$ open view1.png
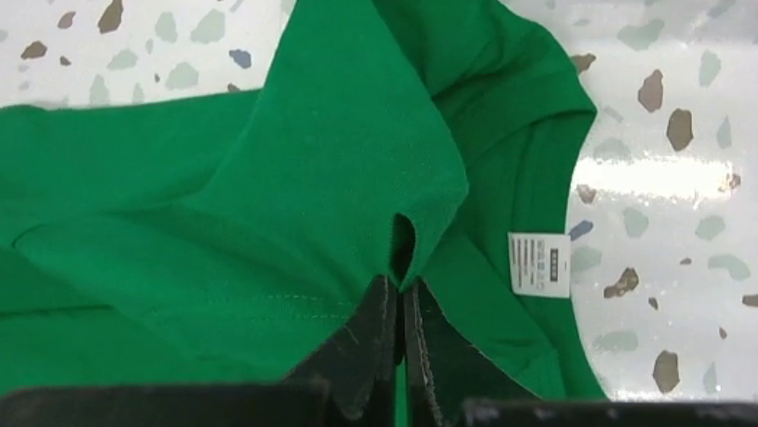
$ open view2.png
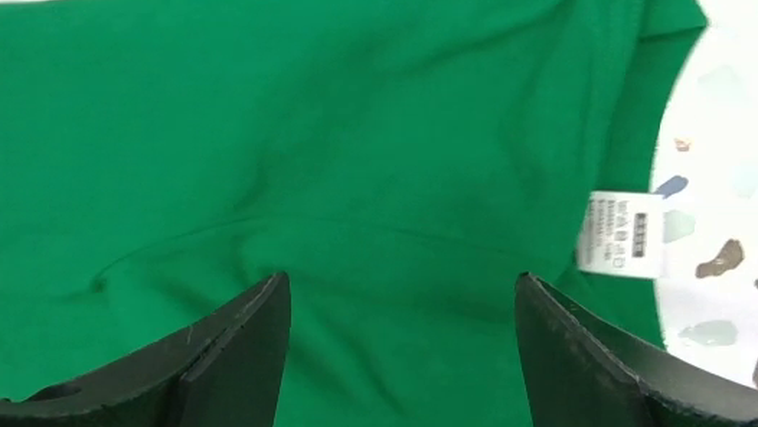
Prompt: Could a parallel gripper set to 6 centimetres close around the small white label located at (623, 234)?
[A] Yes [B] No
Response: [A]

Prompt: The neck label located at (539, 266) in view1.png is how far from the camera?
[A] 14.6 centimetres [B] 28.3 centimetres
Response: [B]

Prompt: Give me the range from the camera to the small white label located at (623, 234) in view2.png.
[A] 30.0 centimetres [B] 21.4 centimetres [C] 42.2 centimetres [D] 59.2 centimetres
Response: [B]

